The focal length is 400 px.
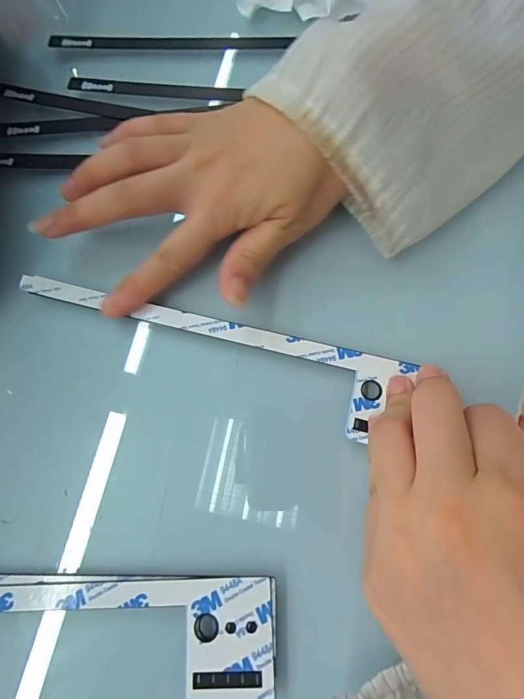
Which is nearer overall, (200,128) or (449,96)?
(449,96)

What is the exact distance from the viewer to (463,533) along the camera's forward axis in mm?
119

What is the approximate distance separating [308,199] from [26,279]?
16.1cm

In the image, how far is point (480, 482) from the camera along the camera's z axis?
126mm

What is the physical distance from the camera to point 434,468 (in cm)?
13.3

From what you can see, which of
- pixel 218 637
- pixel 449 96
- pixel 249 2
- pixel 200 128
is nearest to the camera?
pixel 218 637

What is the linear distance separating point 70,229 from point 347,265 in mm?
155

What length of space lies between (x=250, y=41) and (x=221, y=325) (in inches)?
8.43

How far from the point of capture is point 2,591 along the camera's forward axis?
176 mm

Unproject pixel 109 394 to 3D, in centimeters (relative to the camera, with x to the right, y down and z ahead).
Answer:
(-8.2, 2.4, 21.4)

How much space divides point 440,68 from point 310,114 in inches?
2.45

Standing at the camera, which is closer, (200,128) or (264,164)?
(264,164)

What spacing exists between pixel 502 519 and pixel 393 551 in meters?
0.035

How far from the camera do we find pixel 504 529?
0.378ft

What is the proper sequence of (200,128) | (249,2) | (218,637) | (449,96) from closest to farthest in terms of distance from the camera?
(218,637)
(449,96)
(200,128)
(249,2)

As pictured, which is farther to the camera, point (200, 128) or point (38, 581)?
point (200, 128)

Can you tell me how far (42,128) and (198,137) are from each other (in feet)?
0.419

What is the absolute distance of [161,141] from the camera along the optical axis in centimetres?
21.2

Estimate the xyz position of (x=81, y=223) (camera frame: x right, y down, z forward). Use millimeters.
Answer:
(-97, -67, 214)

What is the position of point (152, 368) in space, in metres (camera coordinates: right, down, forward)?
(-0.061, 0.010, 0.219)

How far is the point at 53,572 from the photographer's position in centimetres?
17.9

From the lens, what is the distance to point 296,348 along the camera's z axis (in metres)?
0.209

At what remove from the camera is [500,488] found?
0.123 meters
